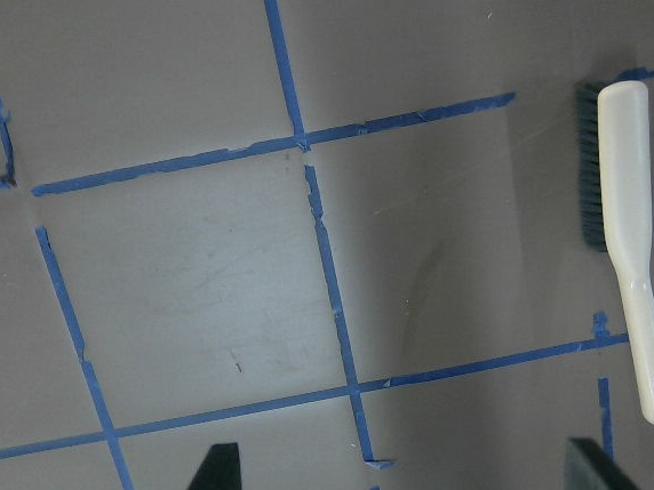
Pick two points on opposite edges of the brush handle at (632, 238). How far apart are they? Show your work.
True size ≈ 28.2 cm
Edge pixels: (618, 82), (649, 422)
Apparent size = √((649 − 618)² + (422 − 82)²) = 341 px
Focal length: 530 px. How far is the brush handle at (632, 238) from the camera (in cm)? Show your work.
Depth = focal length × true size ÷ apparent size = 530 × 28.2 ÷ 341 = 43.8 cm
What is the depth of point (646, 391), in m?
0.44
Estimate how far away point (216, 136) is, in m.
0.45
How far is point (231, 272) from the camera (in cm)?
48.2
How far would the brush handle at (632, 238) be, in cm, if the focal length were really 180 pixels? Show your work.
Depth = focal length × true size ÷ apparent size = 180 × 28.2 ÷ 341 = 14.9 cm
